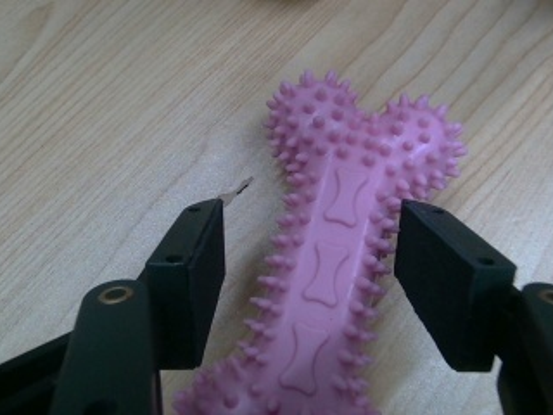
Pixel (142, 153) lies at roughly 13 cm from the camera.
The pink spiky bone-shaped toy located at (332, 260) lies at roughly 8 cm from the camera.
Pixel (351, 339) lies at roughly 8 cm from the camera.
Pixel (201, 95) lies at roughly 14 cm from the camera.
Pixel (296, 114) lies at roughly 10 cm from the camera.
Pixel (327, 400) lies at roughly 7 cm from the camera.
